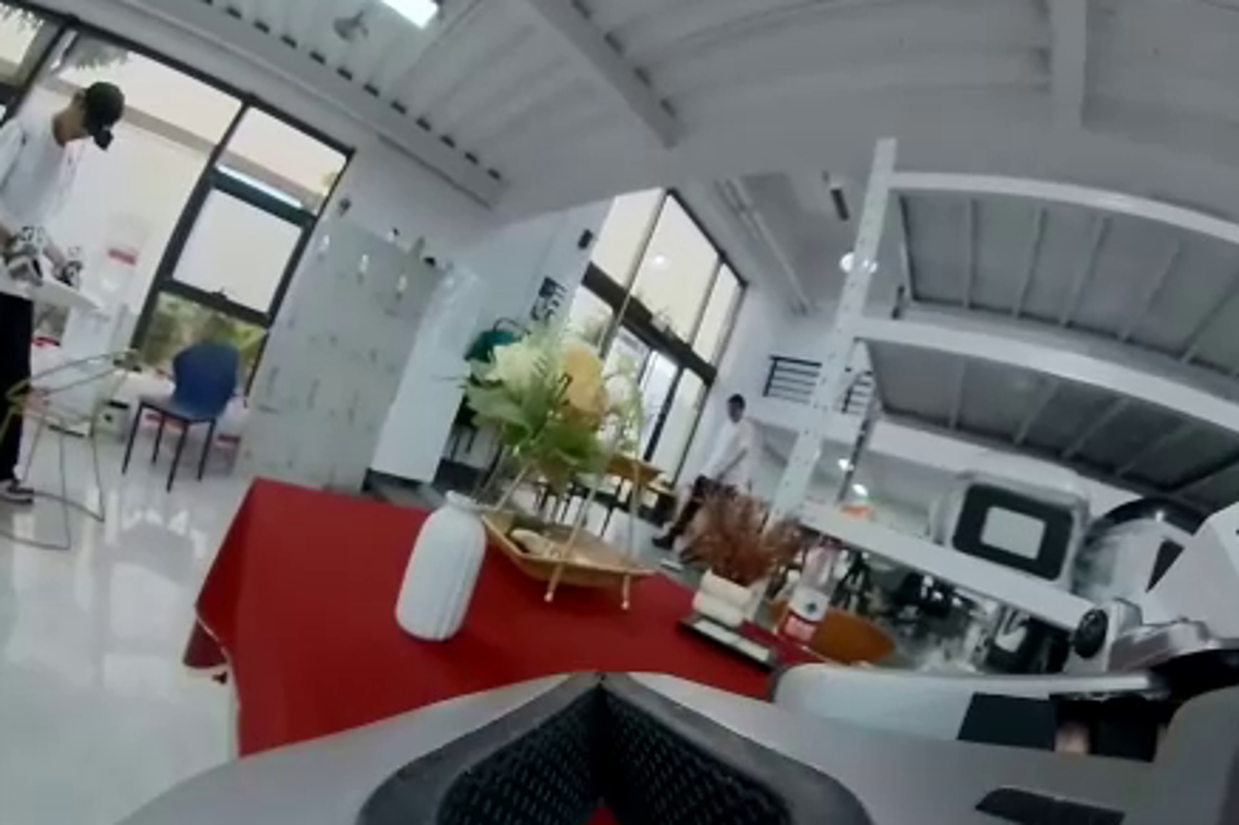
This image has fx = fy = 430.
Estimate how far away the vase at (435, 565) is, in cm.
36.0
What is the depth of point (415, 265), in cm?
274.5
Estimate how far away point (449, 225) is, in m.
3.228
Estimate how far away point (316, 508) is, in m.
0.541
